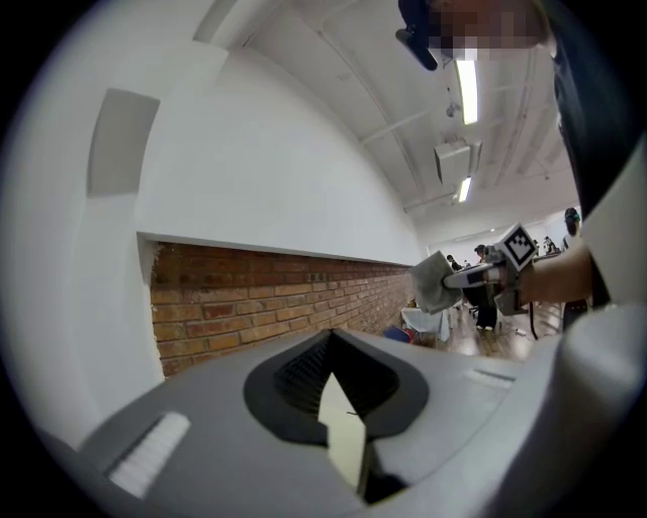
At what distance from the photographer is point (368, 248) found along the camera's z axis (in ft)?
3.918

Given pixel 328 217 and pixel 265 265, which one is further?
pixel 328 217

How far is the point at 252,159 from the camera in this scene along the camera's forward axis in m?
0.526

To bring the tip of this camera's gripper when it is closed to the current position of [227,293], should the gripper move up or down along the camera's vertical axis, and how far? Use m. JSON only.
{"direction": "down", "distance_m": 0.080}

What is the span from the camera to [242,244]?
1.529ft

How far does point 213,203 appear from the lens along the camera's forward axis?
400mm

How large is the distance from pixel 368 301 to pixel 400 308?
1.110 meters

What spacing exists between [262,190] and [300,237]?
0.250m

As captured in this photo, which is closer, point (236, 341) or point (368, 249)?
point (236, 341)

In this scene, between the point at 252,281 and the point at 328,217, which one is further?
the point at 328,217

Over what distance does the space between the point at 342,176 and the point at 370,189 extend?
624 mm

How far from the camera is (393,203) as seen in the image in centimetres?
242.2

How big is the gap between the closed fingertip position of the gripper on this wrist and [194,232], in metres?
0.462

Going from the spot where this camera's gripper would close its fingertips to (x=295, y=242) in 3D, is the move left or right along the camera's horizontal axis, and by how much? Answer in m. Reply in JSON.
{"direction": "left", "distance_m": 0.130}

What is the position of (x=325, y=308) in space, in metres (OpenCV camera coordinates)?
(0.002, 0.299, 0.901)

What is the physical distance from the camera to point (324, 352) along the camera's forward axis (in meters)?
0.097

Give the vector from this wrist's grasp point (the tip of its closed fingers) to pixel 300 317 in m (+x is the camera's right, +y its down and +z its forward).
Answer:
(-0.132, 0.248, 0.645)

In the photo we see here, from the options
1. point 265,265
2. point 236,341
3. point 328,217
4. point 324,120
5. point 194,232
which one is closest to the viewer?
point 194,232

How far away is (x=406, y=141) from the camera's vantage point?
1.918 m

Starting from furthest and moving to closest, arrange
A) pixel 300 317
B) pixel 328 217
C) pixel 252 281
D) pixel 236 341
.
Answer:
pixel 328 217, pixel 300 317, pixel 252 281, pixel 236 341

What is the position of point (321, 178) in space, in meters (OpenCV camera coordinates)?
(-0.017, -0.500, 0.881)

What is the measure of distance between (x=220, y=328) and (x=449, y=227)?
5464mm

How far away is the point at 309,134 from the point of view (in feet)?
2.915

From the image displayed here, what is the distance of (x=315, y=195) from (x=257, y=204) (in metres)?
0.373

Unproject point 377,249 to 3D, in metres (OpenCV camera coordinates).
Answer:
(0.484, -0.088, 1.352)

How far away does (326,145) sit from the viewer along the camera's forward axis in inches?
40.46

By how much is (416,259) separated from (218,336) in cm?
369.0
